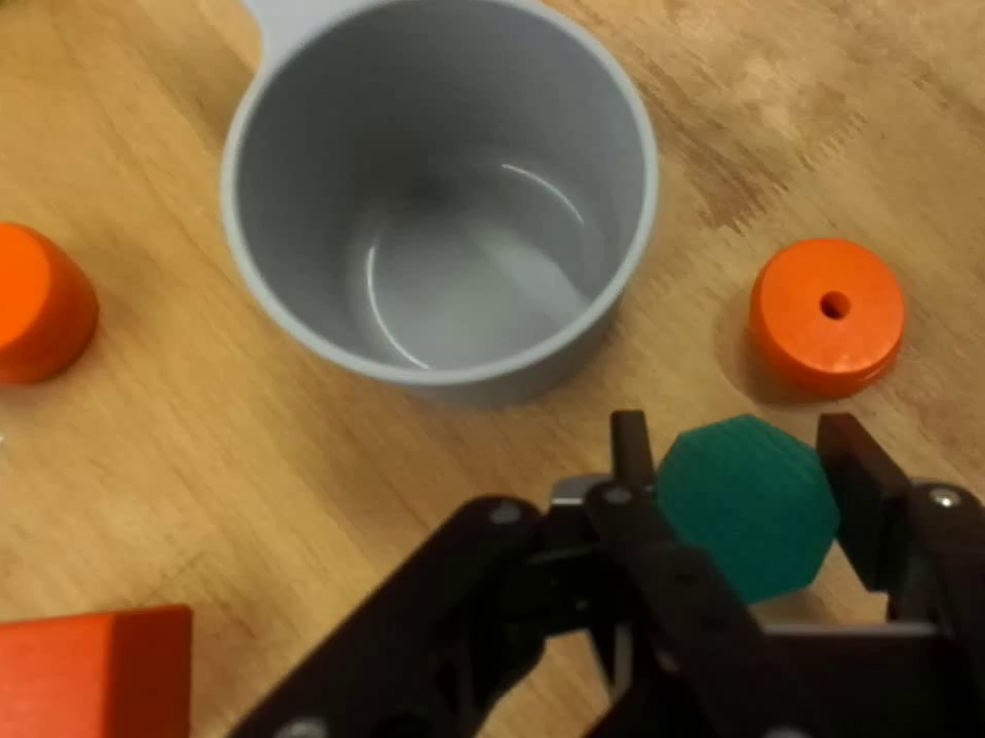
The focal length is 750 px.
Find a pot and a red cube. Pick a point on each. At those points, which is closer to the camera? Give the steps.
Pot: pixel (449, 77), depth ≈ 17.3 cm
Red cube: pixel (78, 672), depth ≈ 14.9 cm
Depths: 14.9 < 17.3
Closer to the camera: red cube
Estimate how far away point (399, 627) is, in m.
0.09
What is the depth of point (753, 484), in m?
0.16
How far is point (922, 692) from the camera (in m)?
0.09
